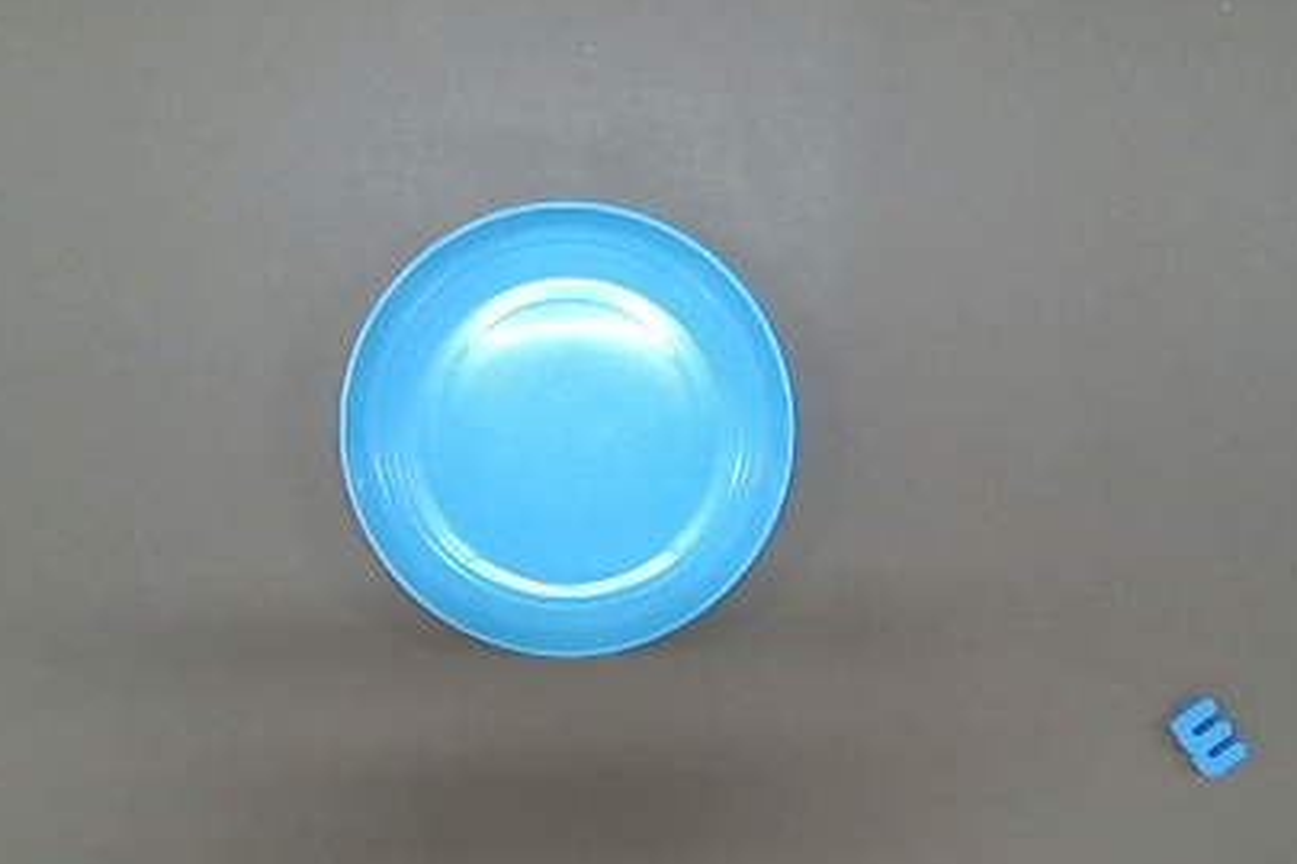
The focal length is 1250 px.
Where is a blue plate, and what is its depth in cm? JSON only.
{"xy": [573, 428], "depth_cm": 55.9}
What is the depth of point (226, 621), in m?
0.573
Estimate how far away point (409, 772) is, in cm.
58.6
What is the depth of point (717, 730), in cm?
58.7
